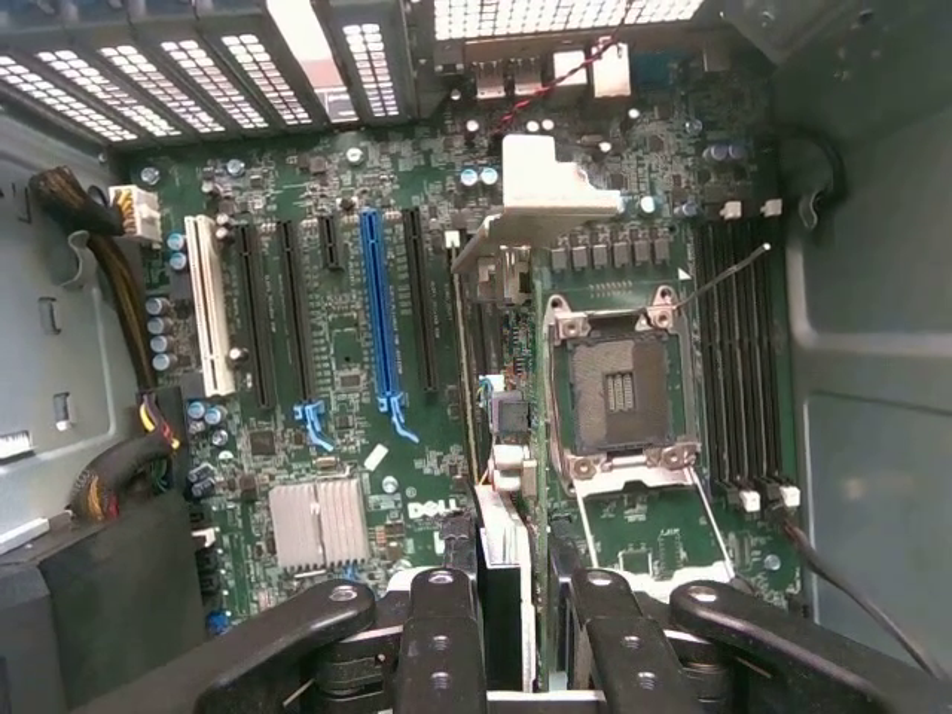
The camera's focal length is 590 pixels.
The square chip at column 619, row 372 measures 0.048 m across.
